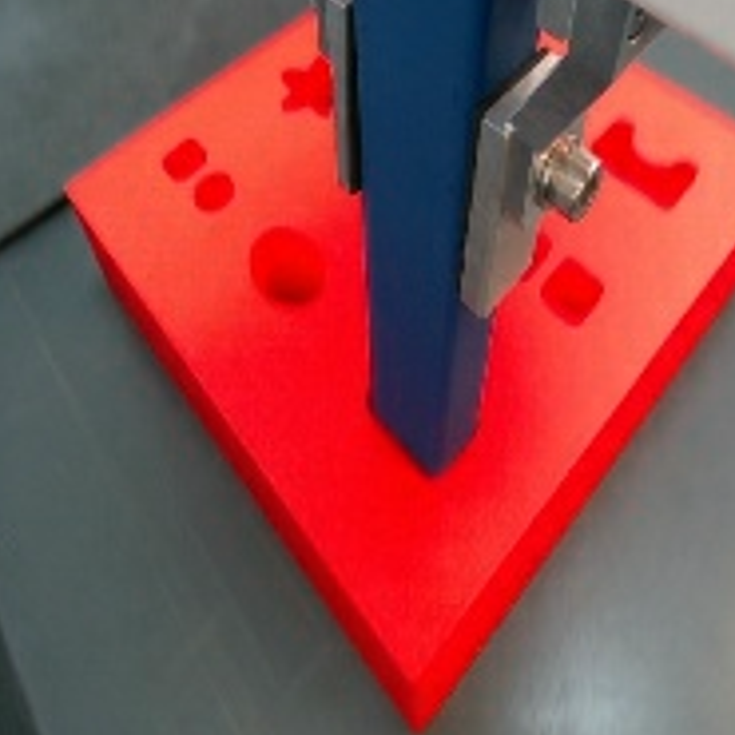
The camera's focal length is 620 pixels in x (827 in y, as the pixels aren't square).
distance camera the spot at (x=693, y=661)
217 mm.

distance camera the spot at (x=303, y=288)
278 mm.

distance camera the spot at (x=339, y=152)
152 mm.

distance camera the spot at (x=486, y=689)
219 mm.

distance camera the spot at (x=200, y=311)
245 mm.

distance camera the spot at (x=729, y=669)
214 mm.

